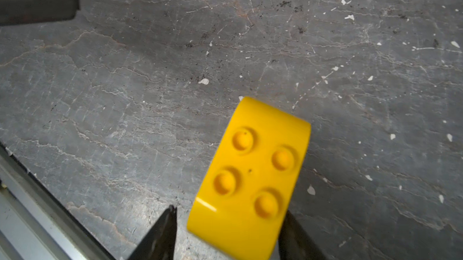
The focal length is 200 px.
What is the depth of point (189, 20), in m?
0.28
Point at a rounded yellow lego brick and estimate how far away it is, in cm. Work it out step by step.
Pixel: (239, 209)
Edges: (210, 165), (290, 199)
Apparent size = sqrt((290 - 210)**2 + (199 - 165)**2) = 87 px
Real size ~ 3.2 cm
Depth = focal length * real size / apparent size = 200 * 3.2 / 87 = 7.4 cm
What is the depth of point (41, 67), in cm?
28.1
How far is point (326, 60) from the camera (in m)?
0.23
